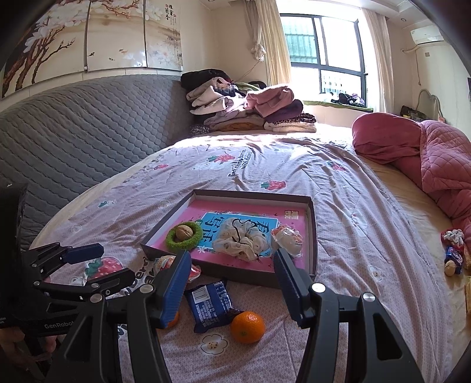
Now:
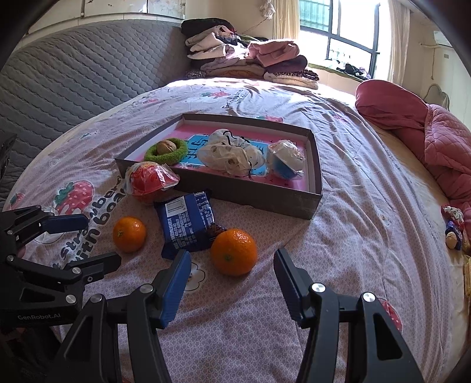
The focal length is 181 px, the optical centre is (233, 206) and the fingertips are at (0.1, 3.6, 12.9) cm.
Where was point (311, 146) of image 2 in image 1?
[311, 215]
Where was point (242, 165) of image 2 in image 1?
[250, 257]
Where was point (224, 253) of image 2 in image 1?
[240, 331]
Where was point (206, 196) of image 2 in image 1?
[224, 285]
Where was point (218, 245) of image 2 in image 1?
[235, 325]
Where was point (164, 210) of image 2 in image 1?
[192, 297]
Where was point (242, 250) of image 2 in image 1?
[253, 328]
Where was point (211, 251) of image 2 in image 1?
[231, 327]
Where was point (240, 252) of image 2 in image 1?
[251, 329]
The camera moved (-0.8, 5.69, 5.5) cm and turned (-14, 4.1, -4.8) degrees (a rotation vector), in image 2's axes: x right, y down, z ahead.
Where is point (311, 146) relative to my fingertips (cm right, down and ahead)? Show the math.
In image 1: (311, 215)
Lens distortion: too large to triangulate
Depth: about 29.5 cm
Right of the camera: about 14.2 cm
Down from the camera: about -10.8 cm
Offset = (right, down, depth) - fingertips = (14.2, -10.8, 29.5) - (0.1, 3.6, 12.9) = (14.1, -14.4, 16.6) cm
Between the fingers? no
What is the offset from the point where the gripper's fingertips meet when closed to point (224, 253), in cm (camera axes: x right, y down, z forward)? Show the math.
In image 1: (240, 331)
Lens distortion: too large to triangulate
Depth: about 14.3 cm
Right of the camera: about -0.8 cm
Down from the camera: about 3.9 cm
Offset = (right, down, depth) - fingertips = (-0.8, 3.9, 14.3) - (0.1, 3.6, 12.9) = (-0.9, 0.3, 1.4) cm
Between the fingers? maybe
